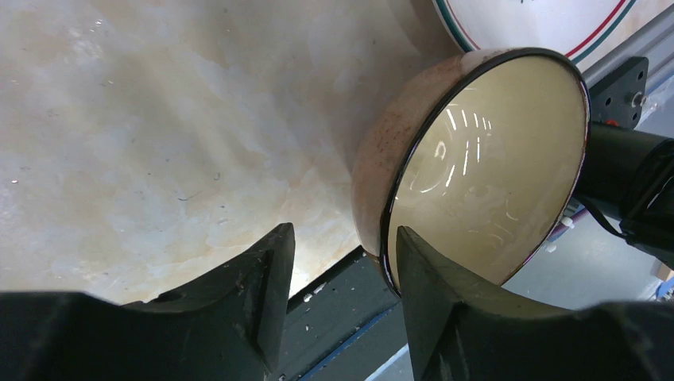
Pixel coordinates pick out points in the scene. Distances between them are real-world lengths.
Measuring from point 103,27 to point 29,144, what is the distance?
0.162 ft

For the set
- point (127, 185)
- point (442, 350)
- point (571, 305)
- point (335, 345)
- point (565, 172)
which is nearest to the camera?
point (442, 350)

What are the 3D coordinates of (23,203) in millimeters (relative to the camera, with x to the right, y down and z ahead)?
(-119, 5, 127)

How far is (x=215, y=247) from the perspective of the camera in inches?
6.81

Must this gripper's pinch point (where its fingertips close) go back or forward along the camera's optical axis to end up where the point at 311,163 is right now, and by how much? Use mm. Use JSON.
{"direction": "forward", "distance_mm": 30}

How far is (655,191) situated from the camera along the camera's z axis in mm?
203

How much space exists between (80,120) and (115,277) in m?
0.072

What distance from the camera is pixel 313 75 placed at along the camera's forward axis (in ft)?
0.523

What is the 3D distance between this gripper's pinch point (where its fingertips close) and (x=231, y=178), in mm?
59

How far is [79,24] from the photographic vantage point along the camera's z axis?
11.3 centimetres

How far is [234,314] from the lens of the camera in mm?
68

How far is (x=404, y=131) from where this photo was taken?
12.6cm

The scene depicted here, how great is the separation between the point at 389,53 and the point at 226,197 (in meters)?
0.108

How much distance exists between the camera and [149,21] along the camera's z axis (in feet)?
0.400

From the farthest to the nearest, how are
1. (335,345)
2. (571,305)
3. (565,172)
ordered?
(571,305) > (335,345) > (565,172)

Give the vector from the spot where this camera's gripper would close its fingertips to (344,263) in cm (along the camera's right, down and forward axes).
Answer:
(0.1, 2.8, 7.3)

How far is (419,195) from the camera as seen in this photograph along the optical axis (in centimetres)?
19.9

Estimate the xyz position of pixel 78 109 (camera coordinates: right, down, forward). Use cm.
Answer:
(-9.6, -2.9, 12.3)

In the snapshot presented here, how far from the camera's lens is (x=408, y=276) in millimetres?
115

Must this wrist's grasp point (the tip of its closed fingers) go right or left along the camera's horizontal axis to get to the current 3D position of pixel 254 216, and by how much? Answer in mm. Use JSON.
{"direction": "left", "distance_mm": 45}

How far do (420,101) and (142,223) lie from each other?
0.422 feet

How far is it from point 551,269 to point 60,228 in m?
0.417

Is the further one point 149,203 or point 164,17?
point 149,203

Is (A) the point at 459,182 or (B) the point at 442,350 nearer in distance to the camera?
(B) the point at 442,350

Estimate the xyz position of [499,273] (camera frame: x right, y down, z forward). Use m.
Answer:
(0.090, 0.048, 0.196)

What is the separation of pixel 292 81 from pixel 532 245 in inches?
6.25
